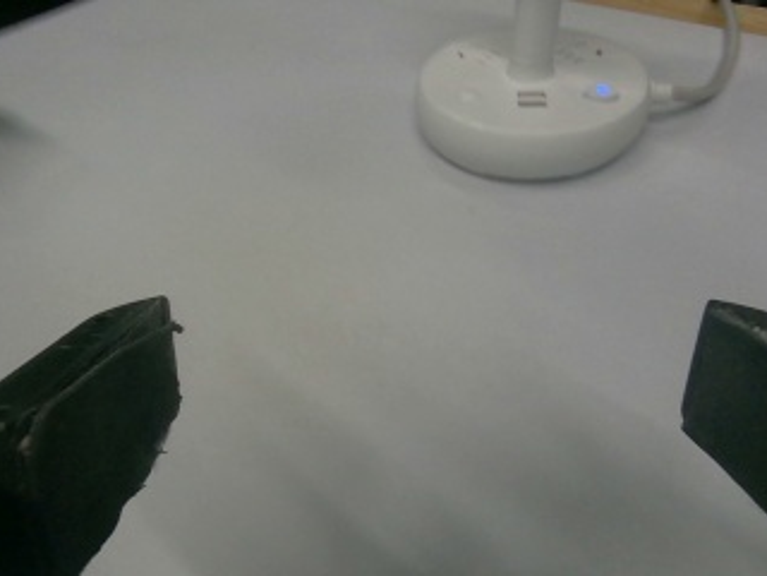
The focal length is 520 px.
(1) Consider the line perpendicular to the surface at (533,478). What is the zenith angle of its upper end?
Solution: 0 degrees.
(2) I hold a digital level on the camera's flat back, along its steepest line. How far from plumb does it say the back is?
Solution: 48 degrees.
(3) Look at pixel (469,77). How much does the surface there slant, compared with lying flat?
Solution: 1 degree.
